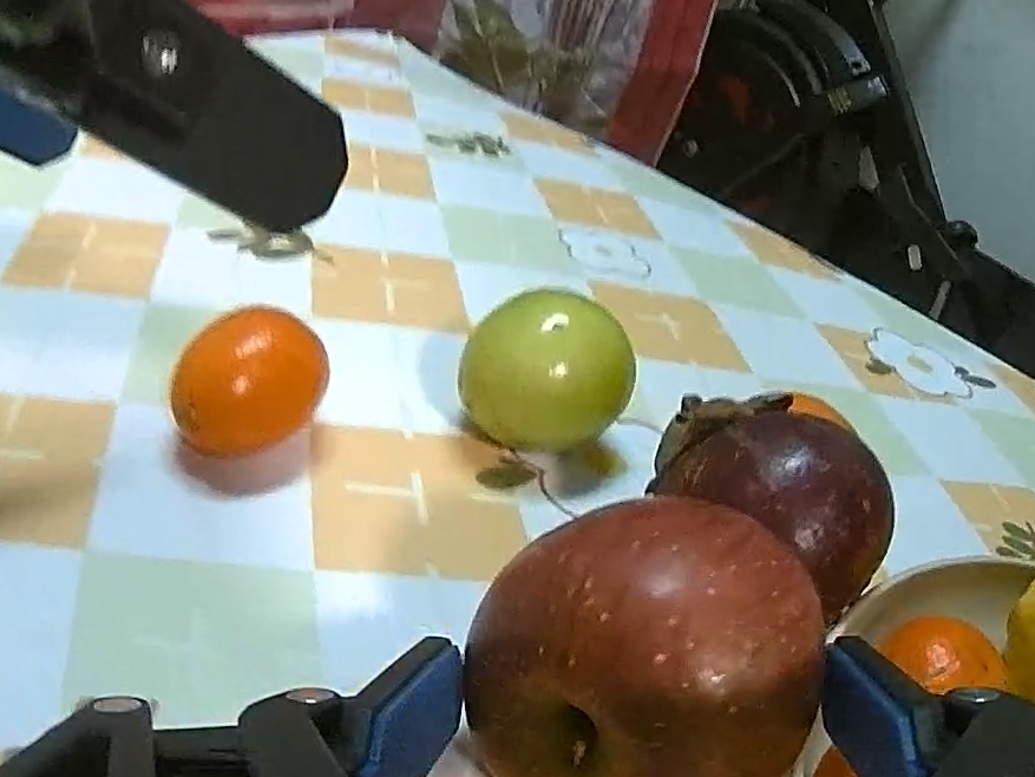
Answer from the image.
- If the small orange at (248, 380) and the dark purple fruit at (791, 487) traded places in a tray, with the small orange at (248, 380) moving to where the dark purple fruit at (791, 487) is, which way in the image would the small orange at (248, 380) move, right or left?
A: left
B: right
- B
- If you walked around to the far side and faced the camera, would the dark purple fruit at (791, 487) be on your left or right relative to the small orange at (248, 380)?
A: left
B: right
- A
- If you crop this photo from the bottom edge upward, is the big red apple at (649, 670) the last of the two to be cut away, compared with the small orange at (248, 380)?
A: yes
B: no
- B
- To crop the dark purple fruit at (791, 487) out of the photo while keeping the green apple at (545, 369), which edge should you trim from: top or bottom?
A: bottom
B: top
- A
